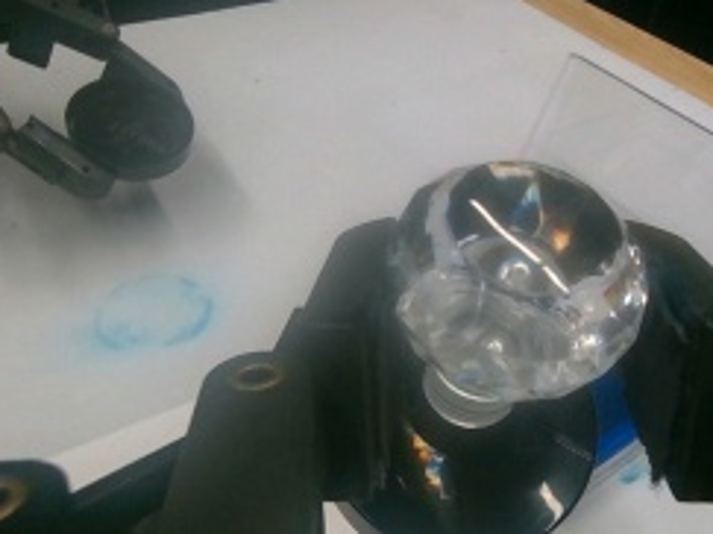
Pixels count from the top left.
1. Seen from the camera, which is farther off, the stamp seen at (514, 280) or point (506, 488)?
Point (506, 488)
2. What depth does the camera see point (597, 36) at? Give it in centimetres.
54.8 centimetres
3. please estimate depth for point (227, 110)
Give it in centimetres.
41.8 centimetres
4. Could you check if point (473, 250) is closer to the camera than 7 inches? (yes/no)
Yes
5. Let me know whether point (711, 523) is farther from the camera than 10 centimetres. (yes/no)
Yes
